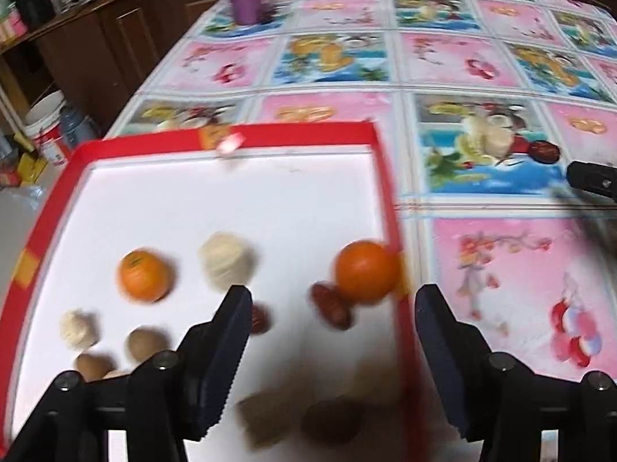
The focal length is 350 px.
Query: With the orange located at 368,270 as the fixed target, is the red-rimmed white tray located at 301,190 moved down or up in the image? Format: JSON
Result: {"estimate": "down"}
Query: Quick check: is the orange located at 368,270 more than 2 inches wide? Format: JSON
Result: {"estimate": false}
